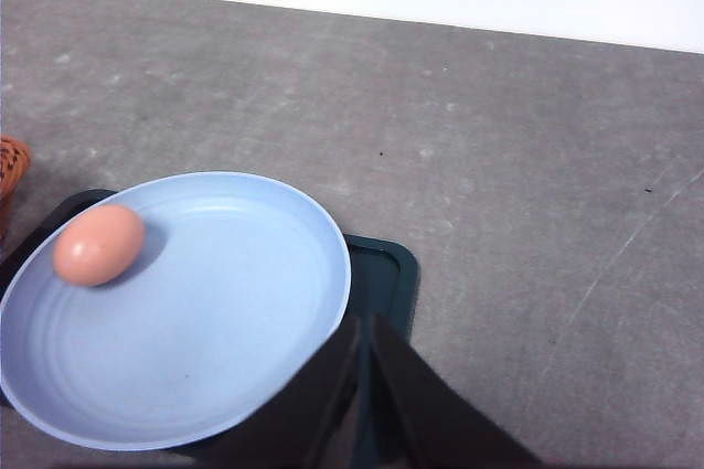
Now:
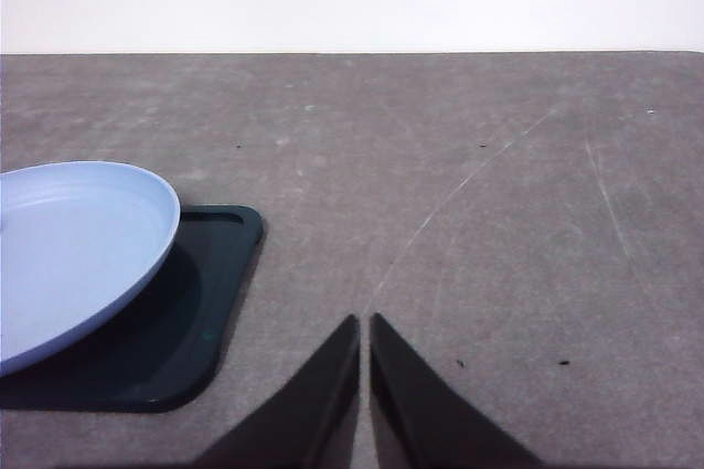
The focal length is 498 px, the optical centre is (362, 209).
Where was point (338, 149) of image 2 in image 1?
[486, 172]
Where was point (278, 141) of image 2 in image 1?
[422, 152]
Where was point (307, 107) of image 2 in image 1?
[448, 106]
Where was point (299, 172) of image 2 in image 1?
[447, 199]
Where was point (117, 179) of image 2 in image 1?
[278, 198]
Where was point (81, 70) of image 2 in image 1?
[213, 23]
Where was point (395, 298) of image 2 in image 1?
[561, 391]
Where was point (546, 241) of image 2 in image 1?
out of view
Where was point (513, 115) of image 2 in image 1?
[681, 148]
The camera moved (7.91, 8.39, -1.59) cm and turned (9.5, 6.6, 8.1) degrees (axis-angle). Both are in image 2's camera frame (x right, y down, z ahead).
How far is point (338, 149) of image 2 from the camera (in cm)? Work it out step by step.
In image 1: (486, 172)
Lens distortion: small
With the camera's turn undone = (486, 172) rotated by (-9.5, -6.6, -8.1) degrees = (426, 242)
Parallax in y = 242 − 149 = 93 px
Pixels from centre = 242 − 209 = 33 px
Depth = (focal length × move down − pixels from centre × move ahead) / parallax = (498 × 8.39 − 33 × (-1.59)) / 93 = (4178.22 − (-52.47)) / 93 = 4230.69 / 93 = 45.5 cm
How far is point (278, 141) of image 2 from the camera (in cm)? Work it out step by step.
In image 1: (422, 152)
Lens distortion: small
With the camera's turn undone = (422, 152) rotated by (-9.5, -6.6, -8.1) degrees = (362, 231)
Parallax in y = 231 − 141 = 90 px
Pixels from centre = 231 − 209 = 22 px
Depth = (focal length × move down − pixels from centre × move ahead) / parallax = (498 × 8.39 − 22 × (-1.59)) / 90 = (4178.22 − (-34.98)) / 90 = 4213.2 / 90 = 46.8 cm
